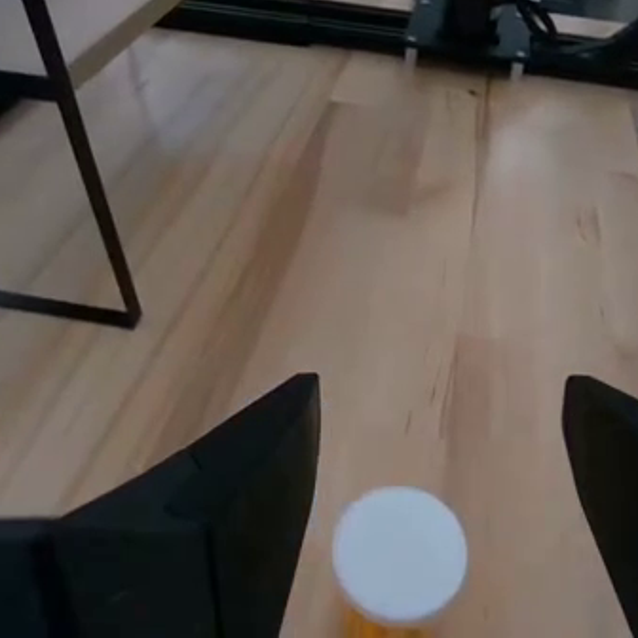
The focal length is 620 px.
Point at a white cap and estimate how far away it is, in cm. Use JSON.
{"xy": [399, 534], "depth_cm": 20.5}
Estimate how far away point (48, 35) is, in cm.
23.6
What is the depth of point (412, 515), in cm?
20.9
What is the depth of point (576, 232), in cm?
44.3
